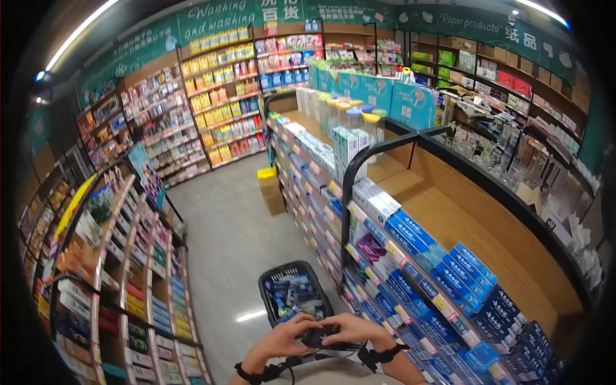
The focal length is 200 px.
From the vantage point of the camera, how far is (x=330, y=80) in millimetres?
1185

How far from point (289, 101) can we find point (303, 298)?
1.497 metres

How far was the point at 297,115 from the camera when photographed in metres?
1.576

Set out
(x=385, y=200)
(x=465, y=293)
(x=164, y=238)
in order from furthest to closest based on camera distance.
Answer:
1. (x=164, y=238)
2. (x=385, y=200)
3. (x=465, y=293)

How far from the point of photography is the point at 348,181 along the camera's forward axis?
0.708 m

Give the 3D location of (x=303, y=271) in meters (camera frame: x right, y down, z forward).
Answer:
(-0.083, 0.526, 1.318)

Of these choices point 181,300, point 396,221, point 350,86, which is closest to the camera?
point 396,221

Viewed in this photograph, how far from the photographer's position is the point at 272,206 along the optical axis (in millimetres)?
2204

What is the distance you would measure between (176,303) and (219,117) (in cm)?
249.4

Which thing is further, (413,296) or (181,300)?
(181,300)

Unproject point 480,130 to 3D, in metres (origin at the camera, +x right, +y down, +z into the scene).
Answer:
(1.918, -0.771, 1.605)

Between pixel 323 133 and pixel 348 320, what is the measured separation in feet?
3.241

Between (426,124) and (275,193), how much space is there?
66.39 inches

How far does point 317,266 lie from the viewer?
5.616 feet

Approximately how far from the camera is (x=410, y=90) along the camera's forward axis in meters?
0.728

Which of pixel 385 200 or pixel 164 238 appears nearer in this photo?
pixel 385 200

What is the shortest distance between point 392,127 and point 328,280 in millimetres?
1341

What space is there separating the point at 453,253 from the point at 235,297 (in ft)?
7.281

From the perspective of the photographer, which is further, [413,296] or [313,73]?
[313,73]

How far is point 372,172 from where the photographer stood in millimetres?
934

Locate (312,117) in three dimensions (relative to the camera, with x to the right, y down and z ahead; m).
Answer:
(-0.022, -0.580, 1.387)

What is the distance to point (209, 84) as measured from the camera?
2152mm

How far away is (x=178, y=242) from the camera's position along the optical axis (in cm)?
178.3
